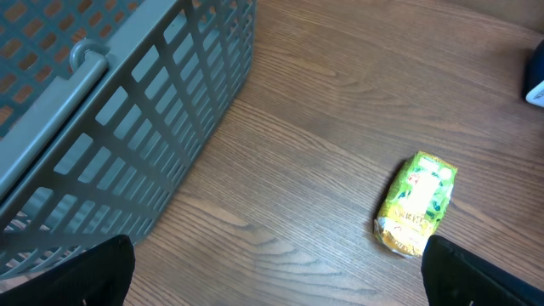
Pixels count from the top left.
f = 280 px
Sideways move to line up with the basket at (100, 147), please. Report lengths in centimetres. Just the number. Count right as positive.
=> -11.2
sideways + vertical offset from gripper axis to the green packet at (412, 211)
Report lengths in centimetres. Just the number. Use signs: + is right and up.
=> (17.6, -14.5)
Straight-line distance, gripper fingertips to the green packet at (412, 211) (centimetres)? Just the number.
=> 30.9
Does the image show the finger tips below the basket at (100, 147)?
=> yes
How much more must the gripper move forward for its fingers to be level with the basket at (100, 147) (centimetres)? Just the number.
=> 9.1
